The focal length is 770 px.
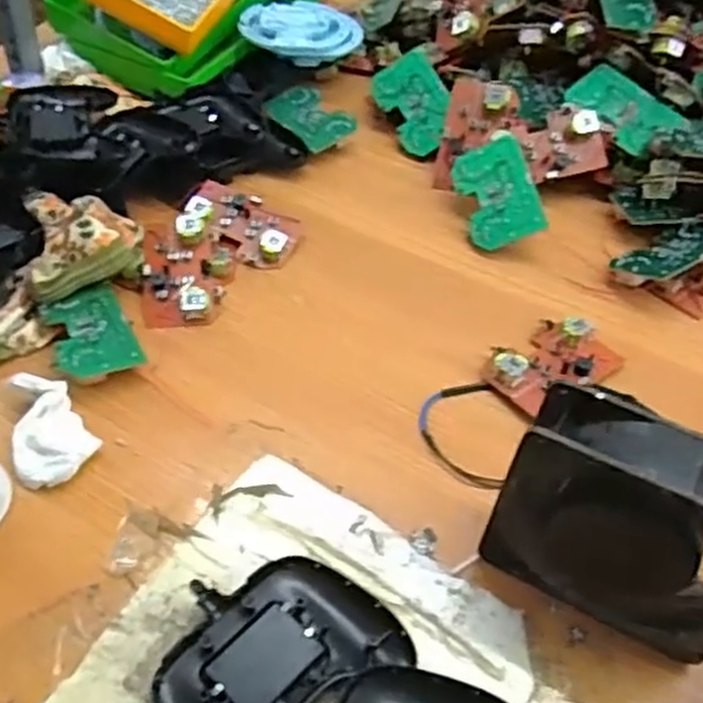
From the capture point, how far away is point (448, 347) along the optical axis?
0.552 metres

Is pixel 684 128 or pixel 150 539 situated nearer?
pixel 150 539

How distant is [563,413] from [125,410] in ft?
0.882

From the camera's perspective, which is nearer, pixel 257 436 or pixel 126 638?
pixel 126 638

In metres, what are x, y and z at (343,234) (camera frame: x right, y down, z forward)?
(-0.009, -0.093, 0.621)

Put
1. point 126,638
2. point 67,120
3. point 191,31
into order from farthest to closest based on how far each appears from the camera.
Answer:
1. point 191,31
2. point 67,120
3. point 126,638

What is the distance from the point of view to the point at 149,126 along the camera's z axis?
2.092 feet

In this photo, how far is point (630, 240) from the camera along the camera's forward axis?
650 mm

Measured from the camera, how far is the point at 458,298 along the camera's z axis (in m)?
0.588

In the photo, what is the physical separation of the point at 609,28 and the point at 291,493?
485mm

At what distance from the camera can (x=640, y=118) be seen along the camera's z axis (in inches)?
26.23

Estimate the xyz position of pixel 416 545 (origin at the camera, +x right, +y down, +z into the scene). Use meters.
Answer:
(0.036, 0.111, 0.443)

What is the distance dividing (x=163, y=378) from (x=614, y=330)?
0.321 metres

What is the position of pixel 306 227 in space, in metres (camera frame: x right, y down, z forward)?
(-0.038, -0.098, 0.617)

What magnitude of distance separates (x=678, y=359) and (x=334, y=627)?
1.046 feet

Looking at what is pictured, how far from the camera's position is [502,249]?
62.0 cm

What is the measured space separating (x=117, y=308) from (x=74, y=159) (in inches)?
5.13

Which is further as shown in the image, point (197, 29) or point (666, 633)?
point (197, 29)

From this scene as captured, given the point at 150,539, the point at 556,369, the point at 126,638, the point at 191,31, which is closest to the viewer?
the point at 126,638

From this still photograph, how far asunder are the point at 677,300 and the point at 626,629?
27.7 cm

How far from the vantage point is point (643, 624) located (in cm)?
41.4

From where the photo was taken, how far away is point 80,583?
15.99 inches

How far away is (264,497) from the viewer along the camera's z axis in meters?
0.454
